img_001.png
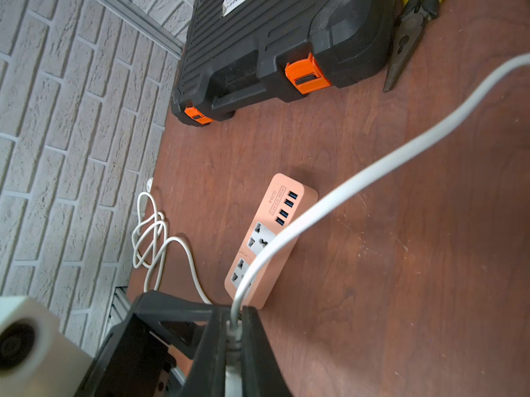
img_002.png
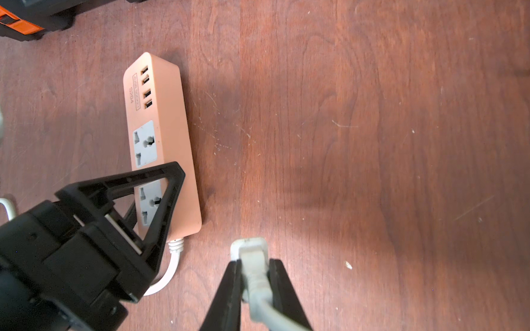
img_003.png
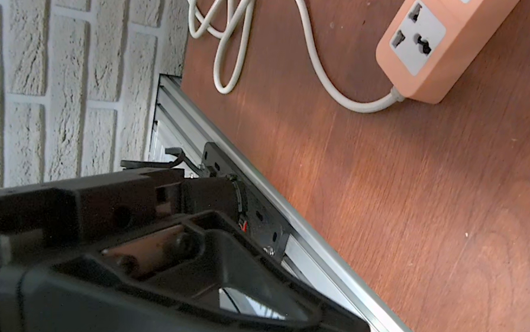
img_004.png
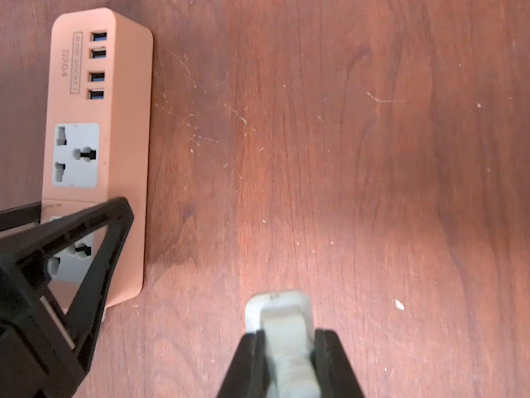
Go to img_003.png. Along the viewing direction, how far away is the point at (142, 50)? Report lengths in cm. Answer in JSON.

{"result_cm": 68}

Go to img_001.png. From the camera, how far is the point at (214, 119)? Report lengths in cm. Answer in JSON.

{"result_cm": 41}

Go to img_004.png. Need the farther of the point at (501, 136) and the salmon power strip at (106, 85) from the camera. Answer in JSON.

{"result": "salmon power strip at (106, 85)"}

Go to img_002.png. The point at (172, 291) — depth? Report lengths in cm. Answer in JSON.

{"result_cm": 20}

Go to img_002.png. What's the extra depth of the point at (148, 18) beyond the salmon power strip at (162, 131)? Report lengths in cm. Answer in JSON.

{"result_cm": 6}

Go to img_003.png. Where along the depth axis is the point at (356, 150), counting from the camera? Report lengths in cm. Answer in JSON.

{"result_cm": 33}

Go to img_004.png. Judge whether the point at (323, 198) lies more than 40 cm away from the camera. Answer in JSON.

{"result": false}

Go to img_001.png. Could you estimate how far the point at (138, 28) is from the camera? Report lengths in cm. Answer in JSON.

{"result_cm": 61}

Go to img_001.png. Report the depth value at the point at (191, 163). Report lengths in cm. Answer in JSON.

{"result_cm": 48}

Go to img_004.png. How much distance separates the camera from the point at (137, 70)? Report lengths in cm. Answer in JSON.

{"result_cm": 22}

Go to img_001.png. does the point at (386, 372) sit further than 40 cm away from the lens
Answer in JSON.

{"result": false}

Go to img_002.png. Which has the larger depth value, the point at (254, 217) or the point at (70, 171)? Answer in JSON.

{"result": "point at (70, 171)"}

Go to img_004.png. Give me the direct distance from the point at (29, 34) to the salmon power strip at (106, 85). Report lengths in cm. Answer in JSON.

{"result_cm": 12}

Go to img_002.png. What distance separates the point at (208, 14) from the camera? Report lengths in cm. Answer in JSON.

{"result_cm": 21}

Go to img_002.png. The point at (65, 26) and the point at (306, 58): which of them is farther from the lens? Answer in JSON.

{"result": "point at (65, 26)"}

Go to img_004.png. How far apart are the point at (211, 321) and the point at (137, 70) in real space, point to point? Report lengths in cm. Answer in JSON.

{"result_cm": 15}

